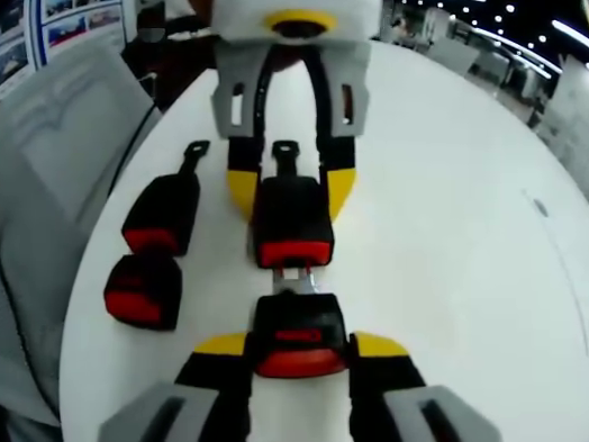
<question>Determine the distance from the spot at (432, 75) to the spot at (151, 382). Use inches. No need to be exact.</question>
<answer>41 in</answer>
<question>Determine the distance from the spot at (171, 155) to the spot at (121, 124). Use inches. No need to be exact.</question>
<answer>4 in</answer>
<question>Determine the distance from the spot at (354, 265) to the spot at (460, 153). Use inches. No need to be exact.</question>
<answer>11 in</answer>
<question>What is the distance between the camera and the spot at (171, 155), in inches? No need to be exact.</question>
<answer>10 in</answer>
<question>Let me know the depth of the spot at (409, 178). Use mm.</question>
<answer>233 mm</answer>
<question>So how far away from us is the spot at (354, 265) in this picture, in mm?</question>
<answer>165 mm</answer>
